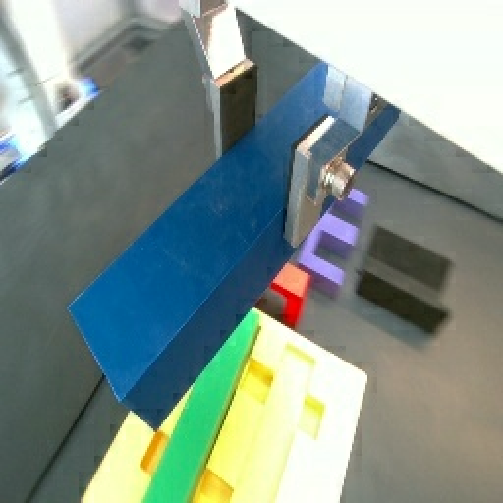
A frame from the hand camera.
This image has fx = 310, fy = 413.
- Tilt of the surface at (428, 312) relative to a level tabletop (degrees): 89
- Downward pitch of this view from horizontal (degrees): 53
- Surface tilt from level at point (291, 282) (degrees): 4
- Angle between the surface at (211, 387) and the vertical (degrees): 89
